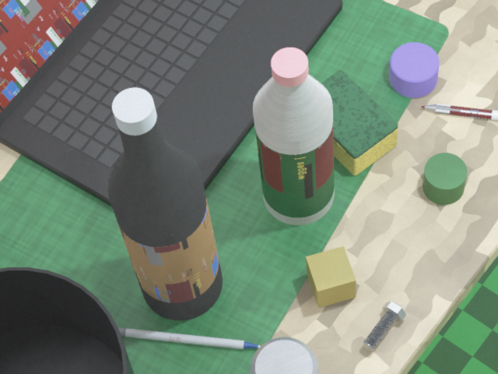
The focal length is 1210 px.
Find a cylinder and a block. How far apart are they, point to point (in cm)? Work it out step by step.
Cylinder: pixel (444, 178), depth ≈ 113.4 cm
Block: pixel (331, 276), depth ≈ 108.4 cm
Offset across the image ≈ 14.0 cm
Depth offset = 113.4 - 108.4 = 5.0 cm
Distance = sqrt(offset across the image^2 + depth offset^2) = sqrt(14.0^2 + 5.0^2) = 14.9 cm
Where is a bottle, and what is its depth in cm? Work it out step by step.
Location: (163, 214)
Edges: (115, 213), (204, 193)
Span in pixels = sqrt((204 - 115)^2 + (213 - 193)^2) = 91 px
Actual span ≈ 7.3 cm
Distance = focal length * actual span / span in pixels = 1210 * 7.3 / 91 = 97.1 cm
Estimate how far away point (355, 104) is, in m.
1.170
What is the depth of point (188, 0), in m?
1.280
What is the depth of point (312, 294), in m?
1.118
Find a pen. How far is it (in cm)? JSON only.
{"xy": [186, 339], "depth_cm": 109.6}
